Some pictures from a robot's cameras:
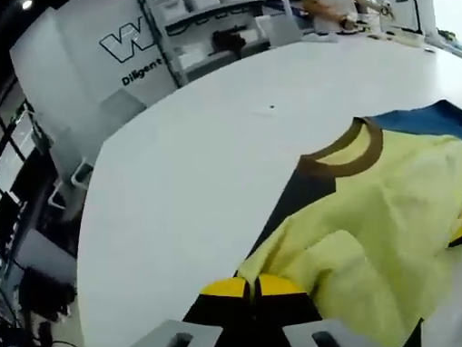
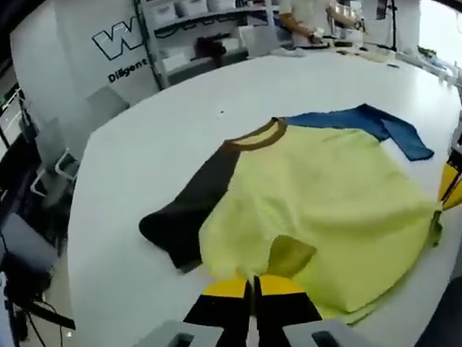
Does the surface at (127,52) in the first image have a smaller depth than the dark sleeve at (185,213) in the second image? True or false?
false

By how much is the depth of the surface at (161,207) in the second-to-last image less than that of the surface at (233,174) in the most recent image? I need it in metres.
0.045 meters

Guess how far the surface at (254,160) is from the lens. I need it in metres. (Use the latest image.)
0.319 meters

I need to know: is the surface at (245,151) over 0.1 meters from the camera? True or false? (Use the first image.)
true

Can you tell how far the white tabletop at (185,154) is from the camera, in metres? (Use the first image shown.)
0.337 meters

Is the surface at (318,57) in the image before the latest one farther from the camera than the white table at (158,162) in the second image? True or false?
true

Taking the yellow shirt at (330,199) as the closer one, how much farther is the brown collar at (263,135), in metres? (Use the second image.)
0.144 meters

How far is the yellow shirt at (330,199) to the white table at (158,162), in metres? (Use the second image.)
0.334 meters

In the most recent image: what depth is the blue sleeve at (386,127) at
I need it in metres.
0.312 meters

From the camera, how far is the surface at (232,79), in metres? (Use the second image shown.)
0.737 meters

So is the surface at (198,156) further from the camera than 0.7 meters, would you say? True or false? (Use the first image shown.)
false

